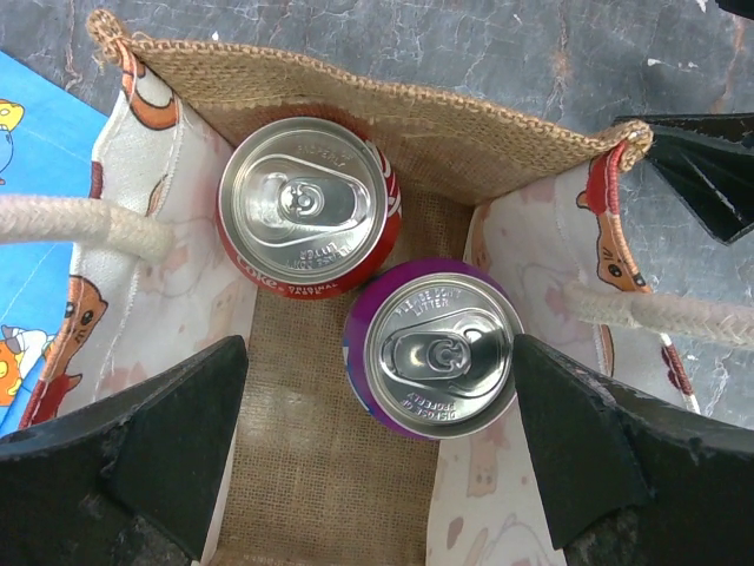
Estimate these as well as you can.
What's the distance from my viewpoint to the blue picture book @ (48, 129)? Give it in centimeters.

24.8 cm.

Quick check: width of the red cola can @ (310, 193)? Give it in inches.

2.3 in.

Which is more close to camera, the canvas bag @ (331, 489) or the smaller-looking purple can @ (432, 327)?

The smaller-looking purple can.

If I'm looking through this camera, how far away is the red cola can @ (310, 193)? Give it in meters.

0.147 m.

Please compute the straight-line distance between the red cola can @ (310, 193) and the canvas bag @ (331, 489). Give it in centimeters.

18.4 cm.

